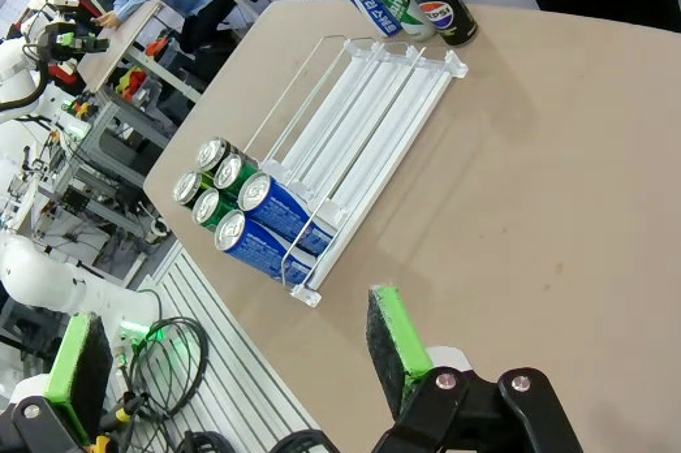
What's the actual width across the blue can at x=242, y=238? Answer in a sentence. It's about 0.049 meters across.
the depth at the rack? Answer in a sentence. It's roughly 0.695 meters from the lens.
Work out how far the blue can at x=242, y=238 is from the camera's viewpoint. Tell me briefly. Somewhere near 0.530 meters.
